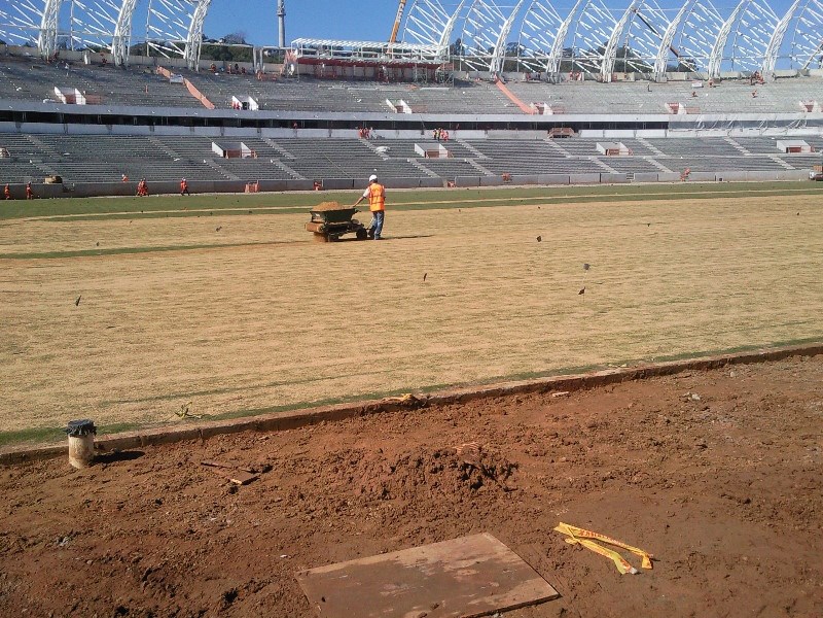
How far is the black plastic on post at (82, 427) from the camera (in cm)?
589.8
